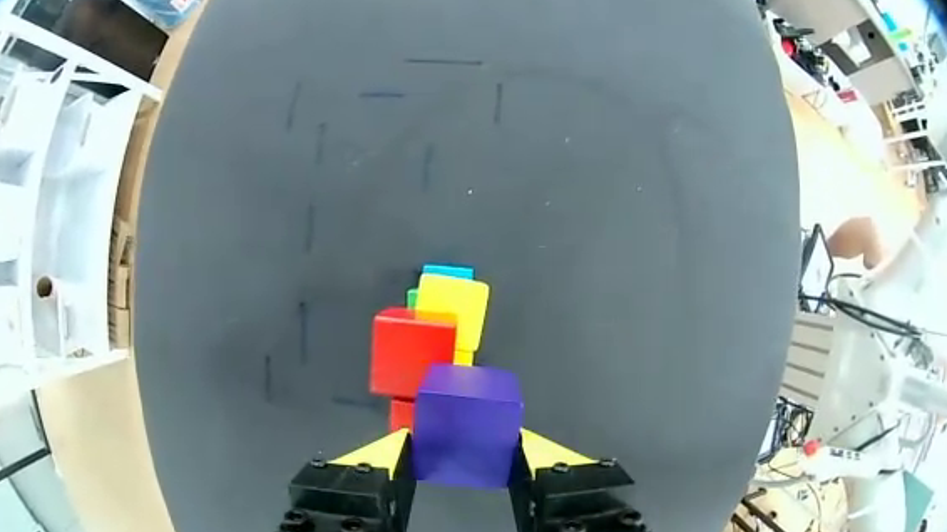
I need the width of the red cubes located at (414,352).
[1] 14mm
[2] 30mm
[3] 64mm
[4] 136mm
2
How far is the red cubes located at (414,352) from me, looking through this camera?
[1] 125mm
[2] 255mm
1
In three-dimensional space, how far apart are the purple cube located at (465,419) and the yellow cubes located at (457,306)?
[1] 66mm
[2] 41mm
1
How far off is the yellow cubes located at (457,306) from whoever took this picture?
[1] 307mm
[2] 154mm
2
